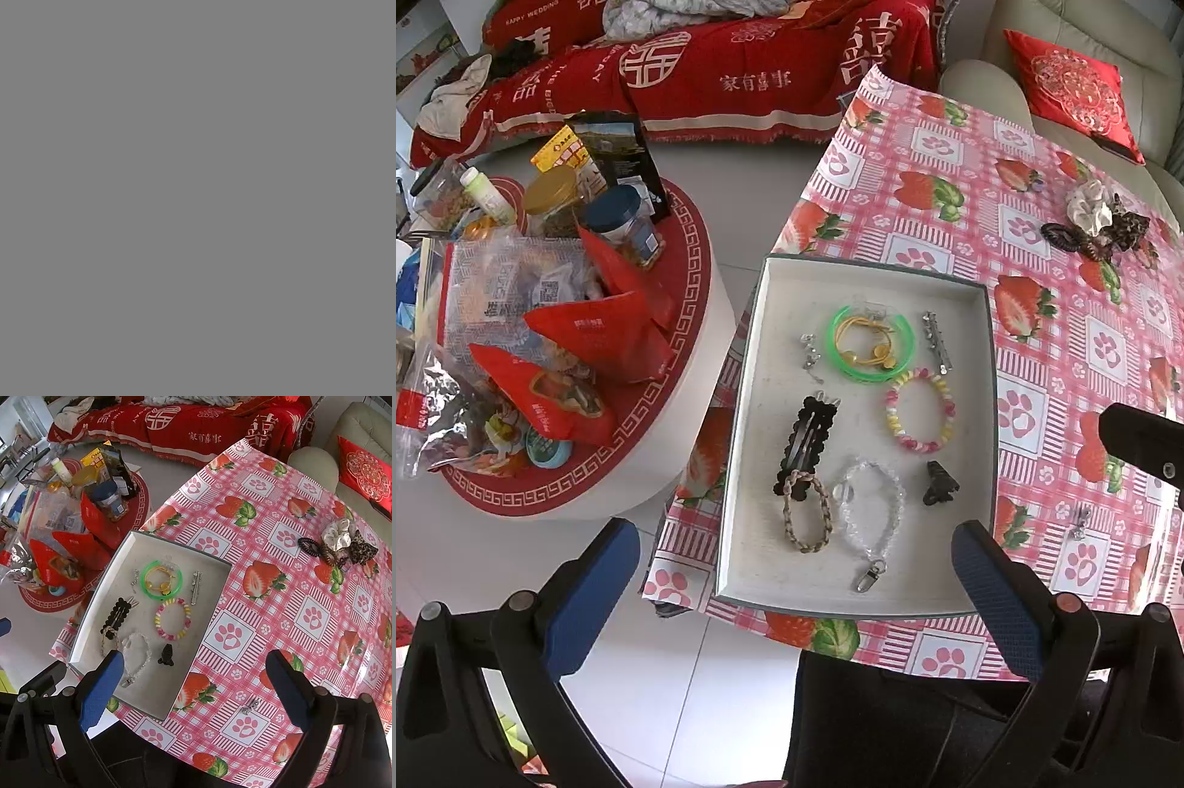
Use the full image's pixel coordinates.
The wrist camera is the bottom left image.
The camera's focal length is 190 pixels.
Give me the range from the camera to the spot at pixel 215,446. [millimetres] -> approximately 861 millimetres
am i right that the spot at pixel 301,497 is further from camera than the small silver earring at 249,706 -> yep
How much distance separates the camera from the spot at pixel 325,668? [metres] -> approximately 0.281 metres
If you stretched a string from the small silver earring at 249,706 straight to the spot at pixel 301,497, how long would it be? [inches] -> approximately 20.4 inches
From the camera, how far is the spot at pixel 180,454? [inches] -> approximately 41.0 inches
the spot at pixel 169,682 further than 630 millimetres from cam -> nope
